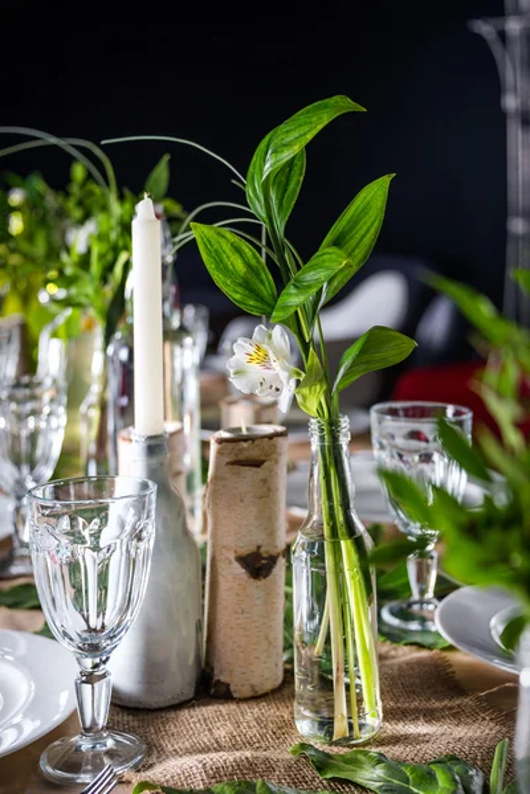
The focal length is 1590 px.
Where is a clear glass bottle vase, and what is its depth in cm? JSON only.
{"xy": [334, 602], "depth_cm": 101.3}
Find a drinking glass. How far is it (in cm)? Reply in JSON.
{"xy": [92, 601], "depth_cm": 100.0}
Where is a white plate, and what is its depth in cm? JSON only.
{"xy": [362, 488], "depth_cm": 165.4}
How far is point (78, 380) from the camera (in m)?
1.804
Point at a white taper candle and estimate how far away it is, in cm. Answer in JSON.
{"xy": [146, 319], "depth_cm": 109.9}
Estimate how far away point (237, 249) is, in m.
1.016
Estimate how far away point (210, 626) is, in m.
1.108
